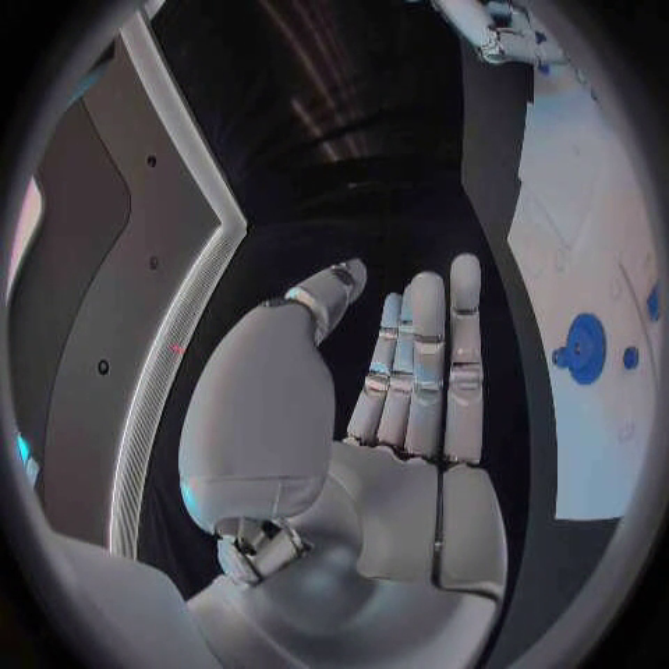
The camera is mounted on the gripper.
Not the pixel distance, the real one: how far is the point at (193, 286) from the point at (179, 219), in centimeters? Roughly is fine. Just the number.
44
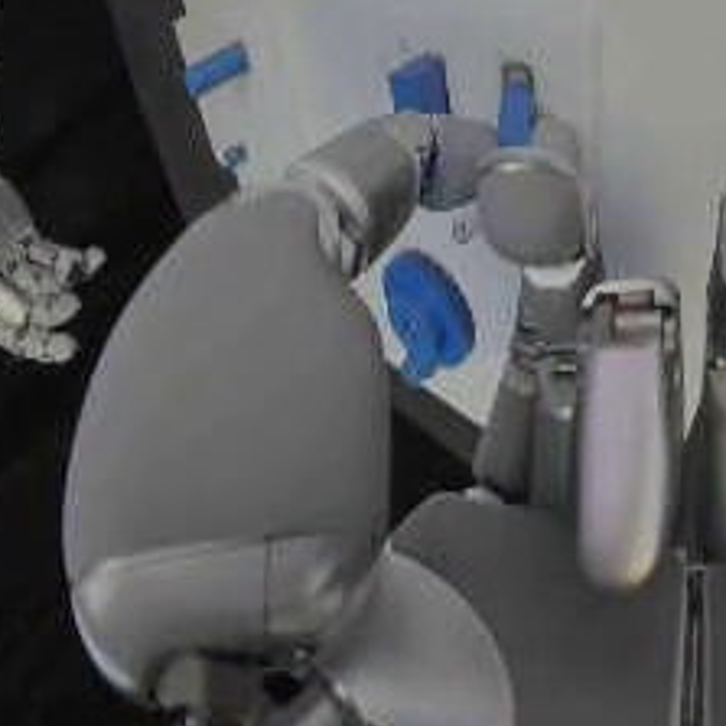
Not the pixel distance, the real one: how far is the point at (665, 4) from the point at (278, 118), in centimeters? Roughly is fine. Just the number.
22
